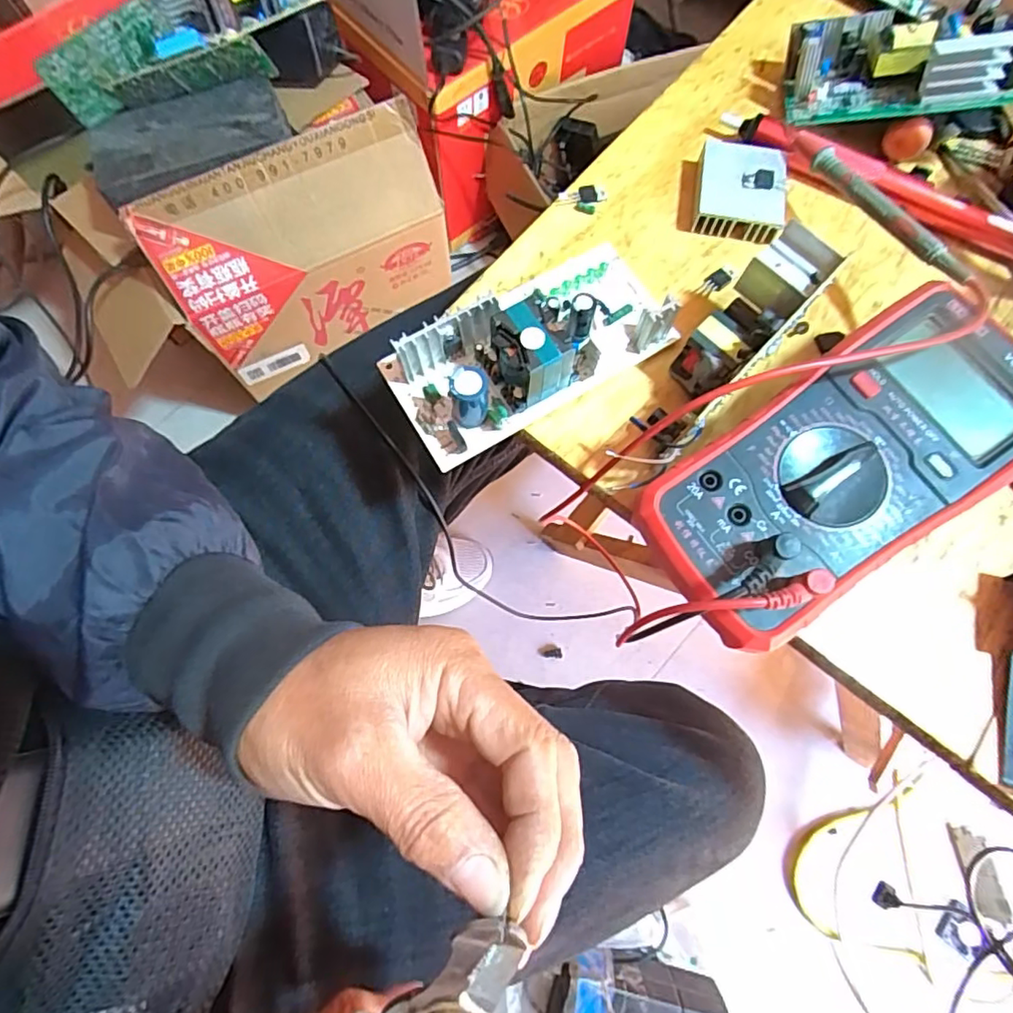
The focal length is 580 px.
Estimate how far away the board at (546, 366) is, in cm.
29.5
